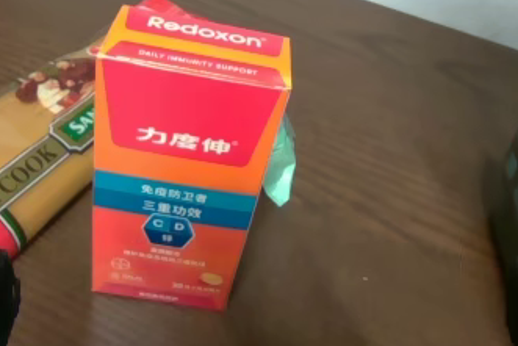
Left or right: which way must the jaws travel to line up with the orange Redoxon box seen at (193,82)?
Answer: left
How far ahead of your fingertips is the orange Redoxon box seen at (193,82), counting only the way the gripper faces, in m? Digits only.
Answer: 0.09
